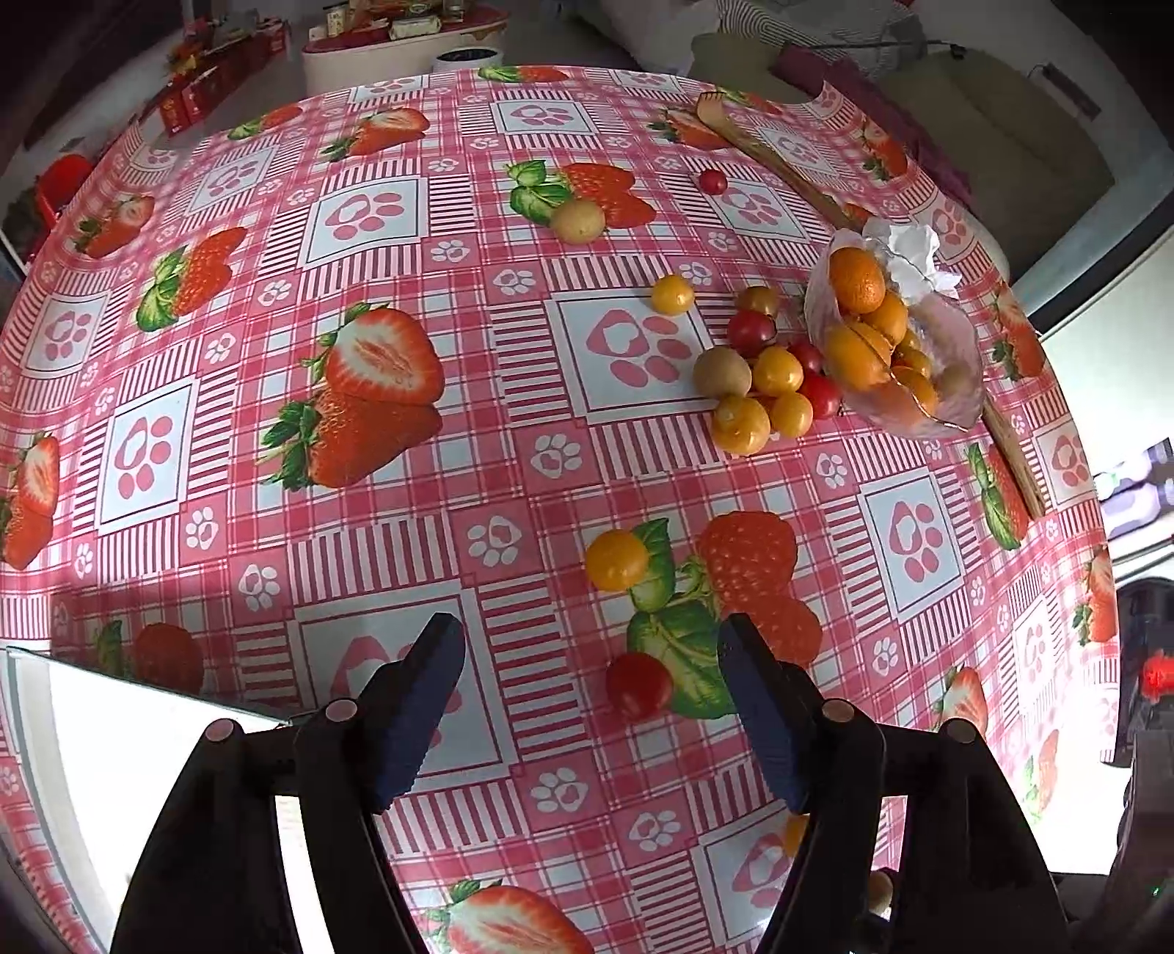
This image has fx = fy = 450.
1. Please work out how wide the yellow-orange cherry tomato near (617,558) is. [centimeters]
2.3 centimeters.
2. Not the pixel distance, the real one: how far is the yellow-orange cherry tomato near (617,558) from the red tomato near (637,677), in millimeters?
42 millimeters.
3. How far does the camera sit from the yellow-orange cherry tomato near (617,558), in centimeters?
15.8 centimeters.
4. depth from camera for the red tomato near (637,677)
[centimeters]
13.9 centimeters.
